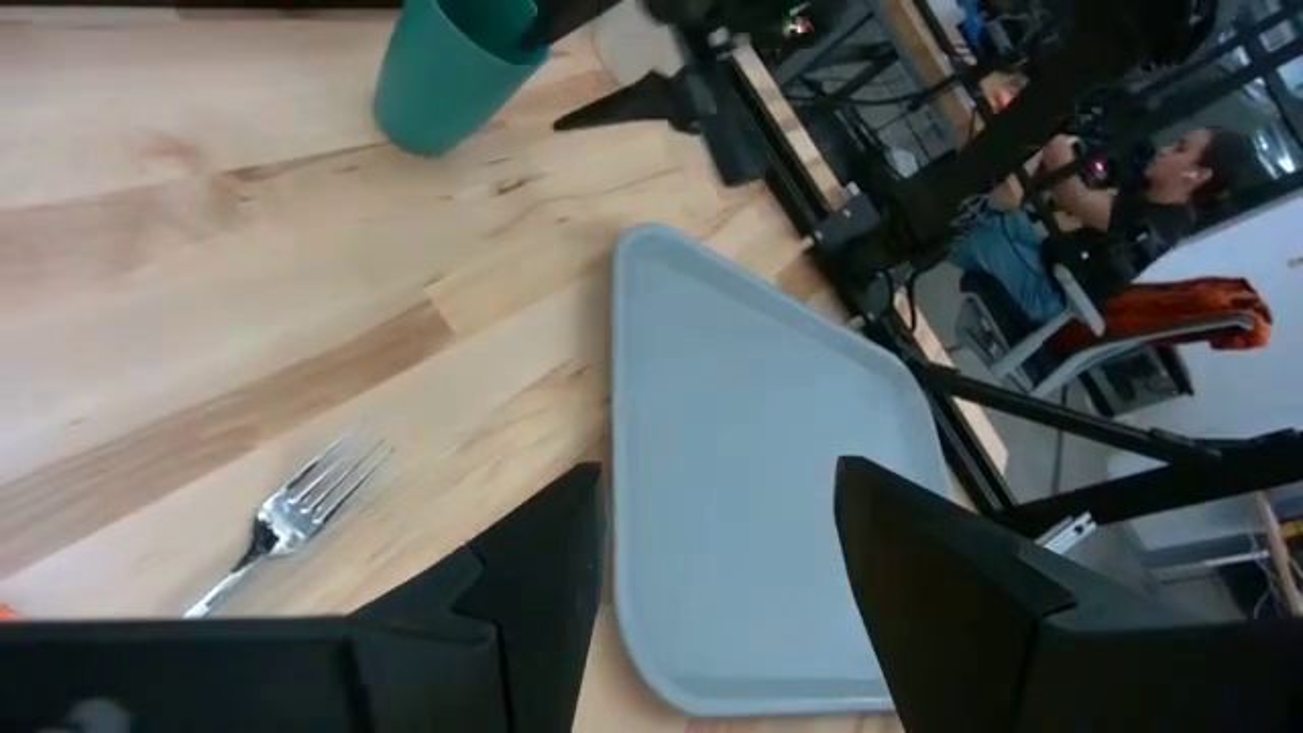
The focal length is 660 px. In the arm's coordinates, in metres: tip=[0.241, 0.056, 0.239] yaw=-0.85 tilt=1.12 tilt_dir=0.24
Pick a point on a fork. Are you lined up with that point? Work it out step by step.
Fork: at (296, 512)
Where the gripper would land if lowered straight down: (261, 669)
Gap right in the image ≈ -0.005 m (as if seen from straight overhead; perspective puts the point's pixel right of the landing spot)
Gap up in the image ≈ 0.066 m
Image right, in the arm's axes = (cos(yaw), sin(yaw)) = (cos(-0.85), sin(-0.85)) = (0.660, -0.751)
Image up, in the arm's axes = (-sin(yaw), cos(yaw)) = (0.751, 0.660)
Move = gap right * image right + gap up * image up = -0.005 * (0.660, -0.751) + 0.066 * (0.751, 0.660) = (0.046, 0.047) m
New position = tip + move = (0.241, 0.056) + (0.046, 0.047) = (0.287, 0.103) m
Distance to move = sqrt(0.046^2 + 0.047^2) = 0.066 m
Lined up (within 0.02 m)? 0.066 >= 0.02, so no
